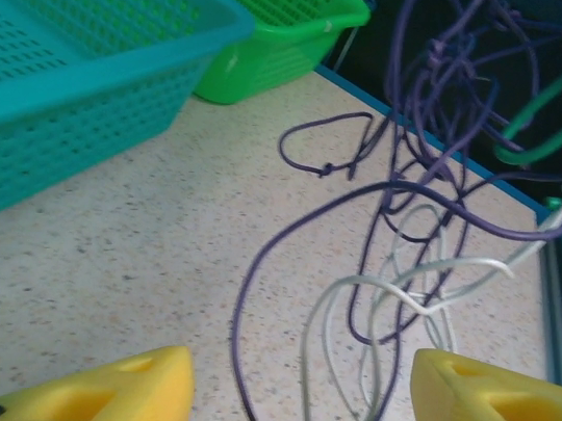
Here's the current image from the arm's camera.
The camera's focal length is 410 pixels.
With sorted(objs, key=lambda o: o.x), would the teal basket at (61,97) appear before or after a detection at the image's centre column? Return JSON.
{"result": "before"}
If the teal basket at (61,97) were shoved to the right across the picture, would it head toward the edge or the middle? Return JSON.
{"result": "the middle"}
